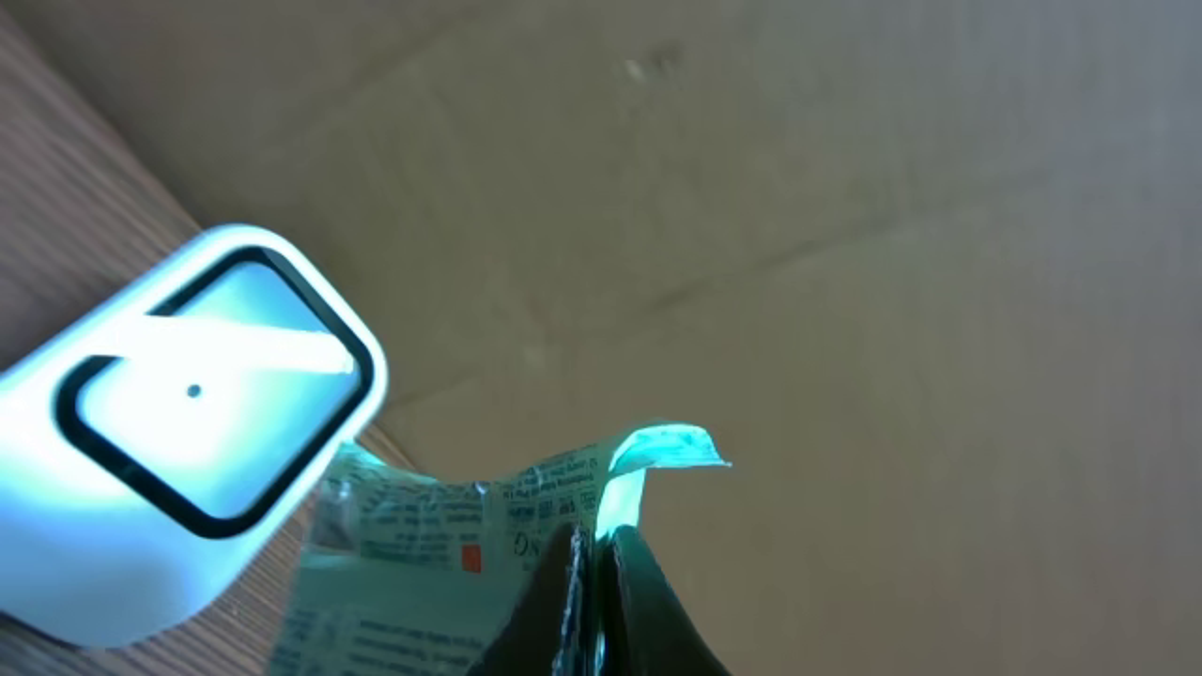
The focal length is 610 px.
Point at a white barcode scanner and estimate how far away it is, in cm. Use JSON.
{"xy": [188, 432], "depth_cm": 19.2}
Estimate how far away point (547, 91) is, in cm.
26.0
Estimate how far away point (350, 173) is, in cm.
29.5
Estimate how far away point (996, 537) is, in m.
0.360
